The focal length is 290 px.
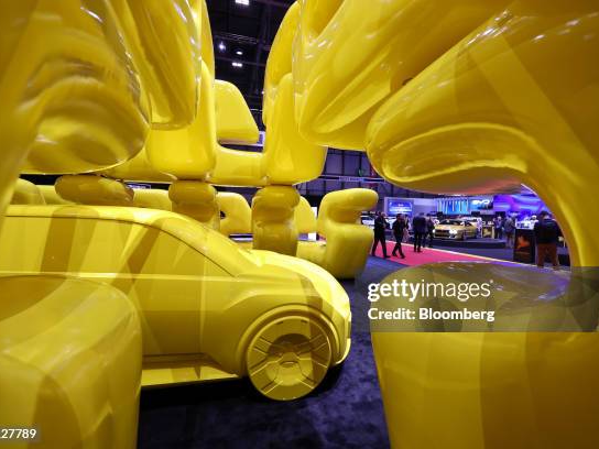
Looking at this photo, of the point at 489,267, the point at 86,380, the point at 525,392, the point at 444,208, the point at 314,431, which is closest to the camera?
the point at 86,380

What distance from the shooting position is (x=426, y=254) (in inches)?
256

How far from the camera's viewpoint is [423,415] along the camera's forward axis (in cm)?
50

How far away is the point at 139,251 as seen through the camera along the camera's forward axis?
1226 mm

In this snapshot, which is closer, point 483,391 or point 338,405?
point 483,391

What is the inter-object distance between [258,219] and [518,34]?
2459 mm

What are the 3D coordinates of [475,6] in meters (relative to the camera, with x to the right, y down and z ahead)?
(0.26, -0.33, 0.44)

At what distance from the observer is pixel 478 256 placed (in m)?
6.02

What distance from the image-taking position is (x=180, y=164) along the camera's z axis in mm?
1871

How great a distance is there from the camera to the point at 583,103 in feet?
1.09

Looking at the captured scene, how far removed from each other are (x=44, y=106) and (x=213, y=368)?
4.26ft

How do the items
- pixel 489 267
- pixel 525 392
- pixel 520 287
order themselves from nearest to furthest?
pixel 525 392, pixel 520 287, pixel 489 267

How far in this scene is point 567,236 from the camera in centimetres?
40

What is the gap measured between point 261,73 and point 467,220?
8391 millimetres

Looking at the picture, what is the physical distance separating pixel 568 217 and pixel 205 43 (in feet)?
5.38

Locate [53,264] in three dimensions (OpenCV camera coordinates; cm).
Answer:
(-101, 17, 117)

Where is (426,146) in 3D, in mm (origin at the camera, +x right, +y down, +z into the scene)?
(214, -131, 492)

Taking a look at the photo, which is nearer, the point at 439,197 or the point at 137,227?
the point at 137,227

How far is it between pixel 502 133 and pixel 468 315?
0.30 meters

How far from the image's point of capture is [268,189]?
8.49ft

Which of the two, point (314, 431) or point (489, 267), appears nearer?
point (489, 267)

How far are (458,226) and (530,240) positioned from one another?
14.2 ft

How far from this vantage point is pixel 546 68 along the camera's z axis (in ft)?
1.12
